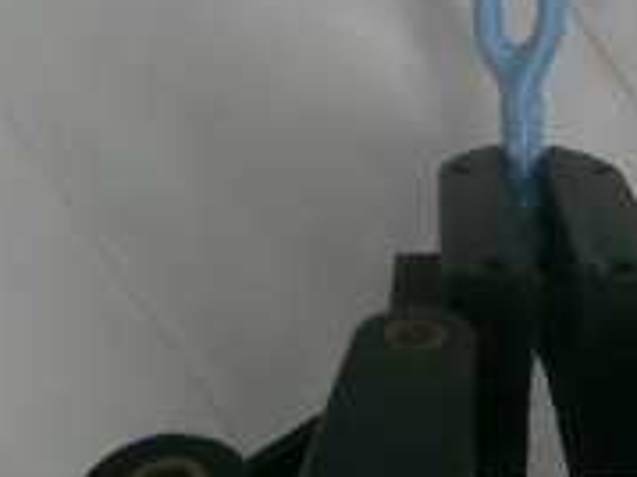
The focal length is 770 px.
Estimate the true distance between the spot at (208,65) and the spot at (496,286). I need it in centimetres. Answer: approx 7.9 centimetres
Estimate the true distance between the spot at (33,194) and the spot at (425,26). I need it in centimetres. Answer: approx 7.5 centimetres
Estimate the true distance between the spot at (158,268) and the spot at (553,297). I need it in centimetres. Answer: approx 8.0 centimetres
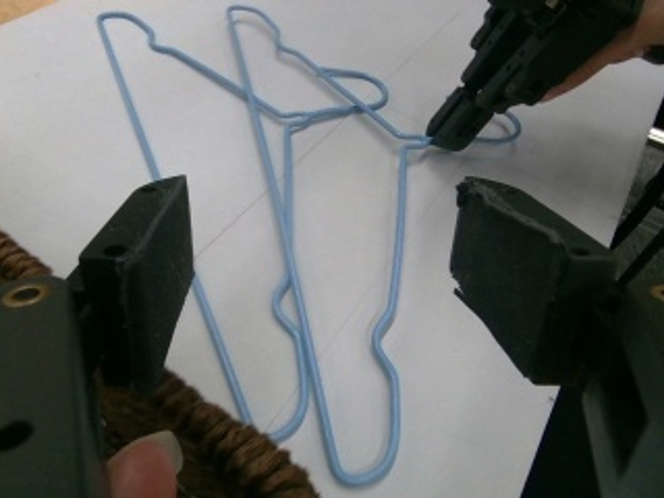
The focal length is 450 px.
Estimate the true distance between the spot at (314,77) and the spot at (519,424). I need it in centimetres. Answer: approx 29.0 centimetres
Estimate the true distance between the spot at (613,299) and the spot at (453,362). I need it in centimetres. Answer: approx 16.4 centimetres
Estimate the true distance between the spot at (330,121) and the spot at (127,324). I need it in centimetres. Answer: approx 28.9 centimetres
